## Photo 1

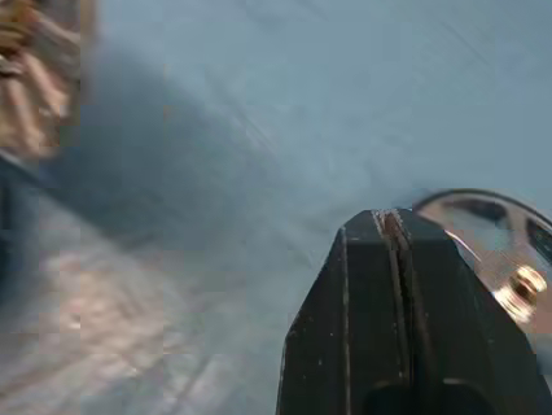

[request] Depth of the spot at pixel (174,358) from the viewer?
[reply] 6.9in
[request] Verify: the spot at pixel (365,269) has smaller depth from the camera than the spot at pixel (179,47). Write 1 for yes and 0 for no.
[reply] 1
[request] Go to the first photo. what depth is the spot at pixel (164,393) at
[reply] 6.8in
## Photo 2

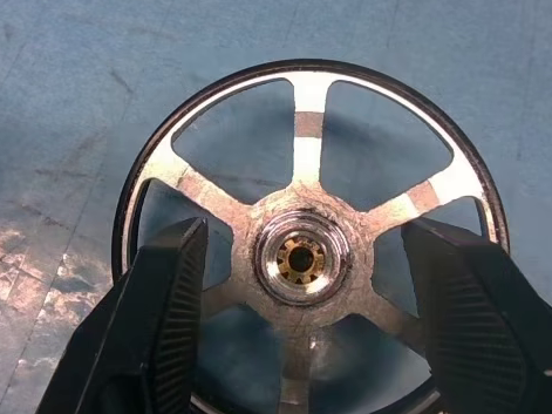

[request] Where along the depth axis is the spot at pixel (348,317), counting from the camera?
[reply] 4.4in
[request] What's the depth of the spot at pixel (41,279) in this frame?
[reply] 4.7in
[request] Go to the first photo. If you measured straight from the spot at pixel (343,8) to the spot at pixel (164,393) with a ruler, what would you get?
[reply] 7.2in
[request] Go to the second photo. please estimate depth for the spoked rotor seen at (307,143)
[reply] 4.0in
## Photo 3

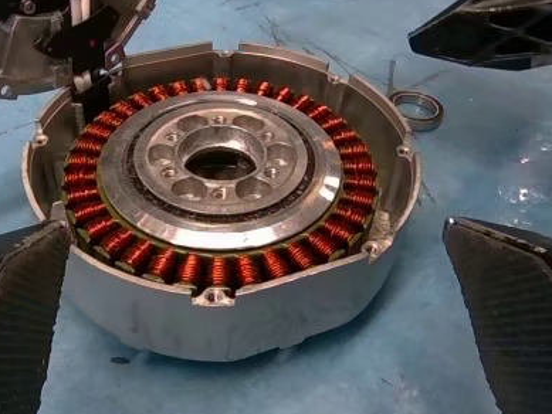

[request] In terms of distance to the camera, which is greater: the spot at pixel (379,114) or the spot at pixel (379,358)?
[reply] the spot at pixel (379,114)
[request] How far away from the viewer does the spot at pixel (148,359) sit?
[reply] 5.1in
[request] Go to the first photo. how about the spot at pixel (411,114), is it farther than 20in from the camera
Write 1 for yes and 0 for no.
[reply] 0
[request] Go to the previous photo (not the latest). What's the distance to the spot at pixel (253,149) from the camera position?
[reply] 5.1in
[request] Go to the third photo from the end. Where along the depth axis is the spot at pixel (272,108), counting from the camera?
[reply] 8.4in
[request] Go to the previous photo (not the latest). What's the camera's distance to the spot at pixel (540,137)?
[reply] 5.6in
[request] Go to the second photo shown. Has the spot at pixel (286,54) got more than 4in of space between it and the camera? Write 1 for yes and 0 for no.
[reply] 1
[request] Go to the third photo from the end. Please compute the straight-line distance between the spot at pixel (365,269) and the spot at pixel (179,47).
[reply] 6.9in
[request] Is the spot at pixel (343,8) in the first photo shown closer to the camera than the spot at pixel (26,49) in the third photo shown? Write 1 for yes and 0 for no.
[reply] 0
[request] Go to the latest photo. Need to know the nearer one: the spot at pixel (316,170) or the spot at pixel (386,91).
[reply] the spot at pixel (316,170)
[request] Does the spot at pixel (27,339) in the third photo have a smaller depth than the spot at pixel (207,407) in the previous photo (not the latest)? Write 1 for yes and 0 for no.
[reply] 1
